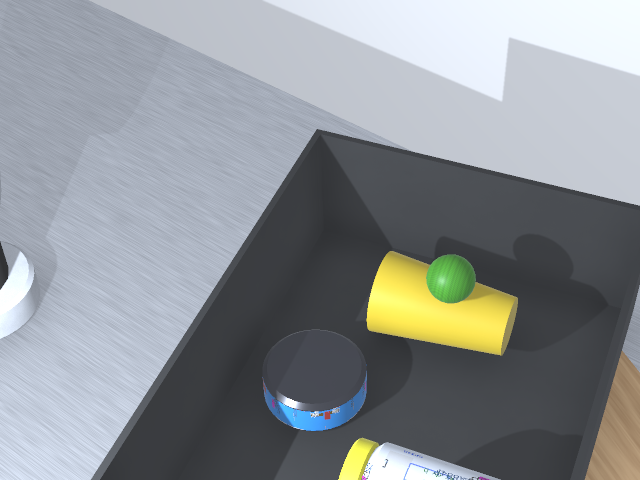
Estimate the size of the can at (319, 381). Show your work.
True size ≈ 8.3 cm
Edges: (263, 381), (366, 381)
Apparent size = 366 - 263 = 103 px
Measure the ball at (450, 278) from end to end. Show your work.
True size ≈ 3.8 cm
Edges: (429, 289), (472, 268)
Apparent size = √((472 - 429)² + (289 - 268)²) = 48 px
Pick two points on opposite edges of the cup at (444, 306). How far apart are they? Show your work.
True size ≈ 12.0 cm
Edges: (372, 288), (513, 324)
Apparent size = √((513 - 372)² + (324 - 288)²) = 146 px
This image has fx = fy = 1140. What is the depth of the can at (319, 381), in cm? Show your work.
Distance = focal length · true size / apparent size = 1140 · 8.3 / 103 = 91.9 cm
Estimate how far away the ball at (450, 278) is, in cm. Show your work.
Distance = focal length · true size / apparent size = 1140 · 3.8 / 48 = 90.2 cm
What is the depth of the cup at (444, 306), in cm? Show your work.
Distance = focal length · true size / apparent size = 1140 · 12.0 / 146 = 93.7 cm
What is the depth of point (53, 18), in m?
1.368
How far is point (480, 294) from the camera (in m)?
0.938
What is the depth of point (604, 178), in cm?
137.6
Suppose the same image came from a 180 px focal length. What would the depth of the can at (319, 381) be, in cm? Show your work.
Distance = focal length · true size / apparent size = 180 · 8.3 / 103 = 14.5 cm
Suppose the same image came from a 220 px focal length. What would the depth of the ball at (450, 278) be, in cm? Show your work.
Distance = focal length · true size / apparent size = 220 · 3.8 / 48 = 17.4 cm
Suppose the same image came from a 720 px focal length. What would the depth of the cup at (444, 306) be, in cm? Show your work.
Distance = focal length · true size / apparent size = 720 · 12.0 / 146 = 59.2 cm
